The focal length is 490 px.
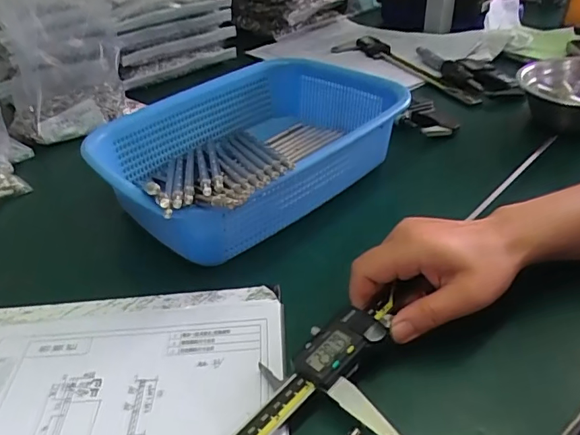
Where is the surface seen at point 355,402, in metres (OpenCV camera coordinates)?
(0.036, 0.104, 0.278)

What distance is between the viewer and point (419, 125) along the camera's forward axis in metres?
0.539

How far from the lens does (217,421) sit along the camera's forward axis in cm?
28.6

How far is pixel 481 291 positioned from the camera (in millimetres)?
309

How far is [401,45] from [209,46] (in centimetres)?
28.6

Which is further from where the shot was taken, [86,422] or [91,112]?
[91,112]

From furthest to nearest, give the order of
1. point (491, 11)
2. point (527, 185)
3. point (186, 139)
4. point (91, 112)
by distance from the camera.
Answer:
point (491, 11) → point (91, 112) → point (186, 139) → point (527, 185)

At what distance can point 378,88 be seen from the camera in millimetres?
502

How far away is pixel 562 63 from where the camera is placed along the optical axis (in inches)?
21.31

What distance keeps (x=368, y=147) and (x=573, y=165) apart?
20.2cm

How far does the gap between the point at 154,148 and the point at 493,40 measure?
491 millimetres

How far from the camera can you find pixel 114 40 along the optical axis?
60.8cm

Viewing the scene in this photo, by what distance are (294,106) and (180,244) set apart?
255 mm

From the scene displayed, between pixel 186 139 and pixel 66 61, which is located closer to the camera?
pixel 186 139

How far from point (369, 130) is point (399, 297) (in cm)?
15.5

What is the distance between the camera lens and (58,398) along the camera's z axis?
302 mm

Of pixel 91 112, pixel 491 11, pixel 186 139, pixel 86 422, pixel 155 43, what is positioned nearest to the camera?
pixel 86 422

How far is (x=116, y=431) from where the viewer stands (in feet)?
0.926

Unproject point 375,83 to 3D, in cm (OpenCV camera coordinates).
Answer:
(8.6, -13.6, 50.3)

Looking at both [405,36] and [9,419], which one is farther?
[405,36]

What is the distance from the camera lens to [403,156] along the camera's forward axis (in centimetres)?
52.6

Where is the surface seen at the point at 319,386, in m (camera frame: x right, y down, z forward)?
(0.017, 0.098, 0.285)

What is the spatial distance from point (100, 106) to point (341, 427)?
1.597ft
